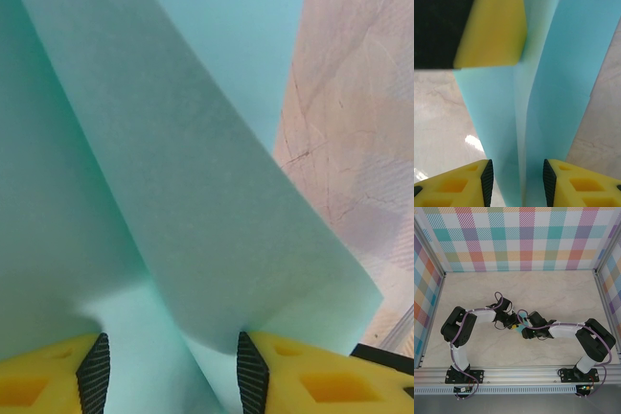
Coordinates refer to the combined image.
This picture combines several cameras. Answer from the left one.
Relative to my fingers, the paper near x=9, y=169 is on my left.
